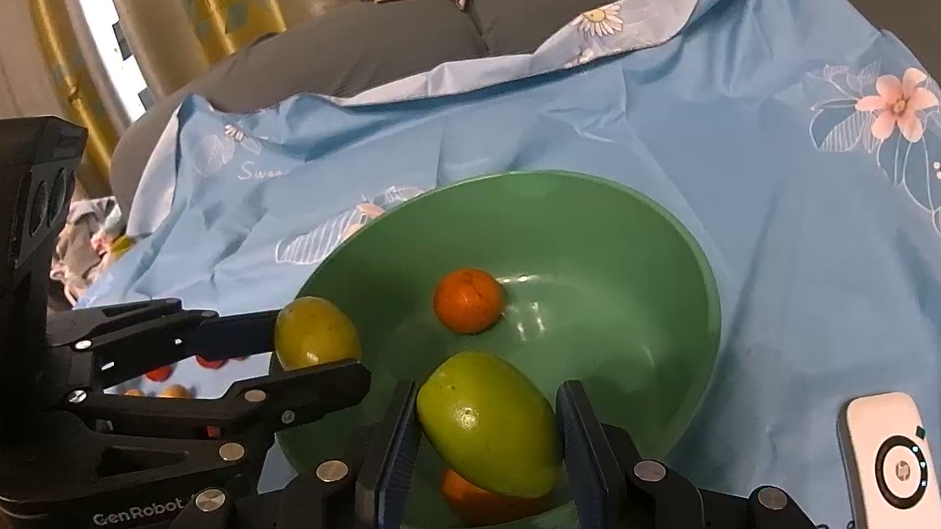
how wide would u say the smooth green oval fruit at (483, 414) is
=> 30 millimeters.
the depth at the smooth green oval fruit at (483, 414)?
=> 98 millimeters.
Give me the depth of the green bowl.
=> 243 millimeters.
